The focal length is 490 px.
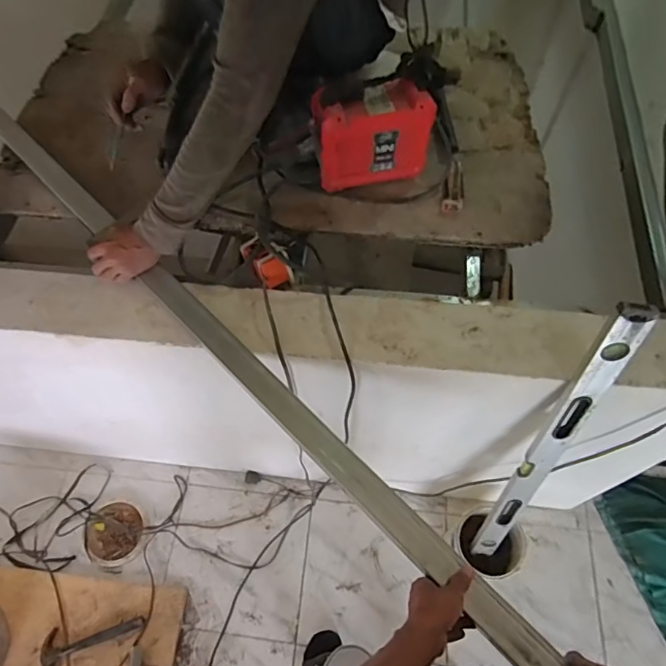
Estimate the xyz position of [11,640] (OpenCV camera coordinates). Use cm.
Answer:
(-84.6, 80.8, 113.7)

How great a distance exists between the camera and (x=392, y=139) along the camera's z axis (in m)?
0.965

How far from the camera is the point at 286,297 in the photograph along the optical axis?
915 mm

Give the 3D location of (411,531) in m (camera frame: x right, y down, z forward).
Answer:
(0.108, 0.278, 0.666)

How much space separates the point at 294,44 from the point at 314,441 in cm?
62.8

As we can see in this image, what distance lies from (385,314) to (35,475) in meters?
1.247

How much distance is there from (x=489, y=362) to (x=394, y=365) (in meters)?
0.155

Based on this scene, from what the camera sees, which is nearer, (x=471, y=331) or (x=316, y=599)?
(x=471, y=331)

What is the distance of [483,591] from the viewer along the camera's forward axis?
0.620 meters

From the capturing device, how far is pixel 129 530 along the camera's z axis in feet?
4.376

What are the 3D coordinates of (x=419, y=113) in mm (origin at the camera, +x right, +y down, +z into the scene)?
(149, -385, 949)

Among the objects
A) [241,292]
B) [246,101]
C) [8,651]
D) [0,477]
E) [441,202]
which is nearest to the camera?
[246,101]

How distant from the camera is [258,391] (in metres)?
0.771

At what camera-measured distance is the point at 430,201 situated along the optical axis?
1.029 metres

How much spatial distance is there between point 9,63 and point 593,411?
2574mm

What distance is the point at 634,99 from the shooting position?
3.939ft

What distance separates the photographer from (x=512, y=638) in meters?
0.596

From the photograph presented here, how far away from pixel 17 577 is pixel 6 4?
2227 mm

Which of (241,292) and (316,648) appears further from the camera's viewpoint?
(316,648)

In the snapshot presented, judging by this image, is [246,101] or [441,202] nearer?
[246,101]

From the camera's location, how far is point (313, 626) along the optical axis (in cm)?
122.9

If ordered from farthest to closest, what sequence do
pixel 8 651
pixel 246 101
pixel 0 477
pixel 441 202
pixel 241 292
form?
pixel 0 477 → pixel 8 651 → pixel 441 202 → pixel 241 292 → pixel 246 101

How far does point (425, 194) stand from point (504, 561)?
919 millimetres
